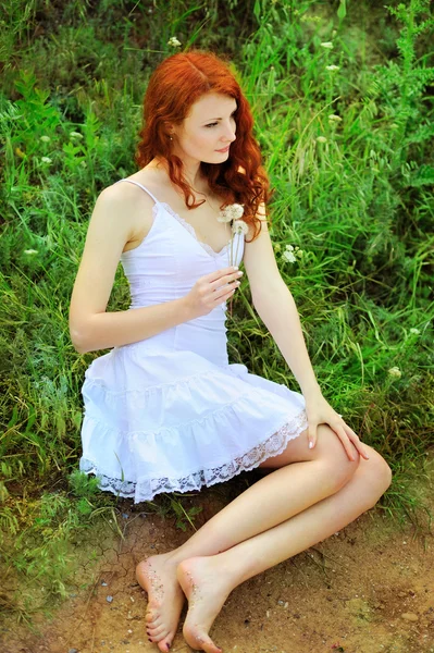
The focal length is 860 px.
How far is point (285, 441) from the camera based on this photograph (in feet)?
7.93

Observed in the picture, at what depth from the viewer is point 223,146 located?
7.82 feet

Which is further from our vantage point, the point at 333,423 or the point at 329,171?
the point at 329,171

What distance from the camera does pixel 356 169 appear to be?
12.0 feet

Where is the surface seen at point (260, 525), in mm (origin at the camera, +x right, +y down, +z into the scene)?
(120, 546, 2359)

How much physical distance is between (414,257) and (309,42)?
43.9 inches

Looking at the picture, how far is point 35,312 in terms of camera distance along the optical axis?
9.80 feet

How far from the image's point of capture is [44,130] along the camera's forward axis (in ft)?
11.4

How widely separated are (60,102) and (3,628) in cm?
223

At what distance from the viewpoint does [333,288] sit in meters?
3.37

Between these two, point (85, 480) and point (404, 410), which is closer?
point (85, 480)

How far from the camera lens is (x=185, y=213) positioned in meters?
2.47

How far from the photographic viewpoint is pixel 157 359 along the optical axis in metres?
2.44

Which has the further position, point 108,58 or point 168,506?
point 108,58

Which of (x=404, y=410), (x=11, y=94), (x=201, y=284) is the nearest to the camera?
(x=201, y=284)

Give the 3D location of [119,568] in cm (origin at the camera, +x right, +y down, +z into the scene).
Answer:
(-29, 71, 252)

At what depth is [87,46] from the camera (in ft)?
12.5

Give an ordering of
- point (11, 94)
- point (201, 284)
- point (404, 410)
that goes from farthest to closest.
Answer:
1. point (11, 94)
2. point (404, 410)
3. point (201, 284)

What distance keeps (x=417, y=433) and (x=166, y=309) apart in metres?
1.17

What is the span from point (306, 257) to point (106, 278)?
3.73 feet

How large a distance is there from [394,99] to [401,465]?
1545mm

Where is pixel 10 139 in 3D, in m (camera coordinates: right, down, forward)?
(-0.82, -0.74, 3.40)

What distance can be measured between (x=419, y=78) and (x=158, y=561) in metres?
2.52
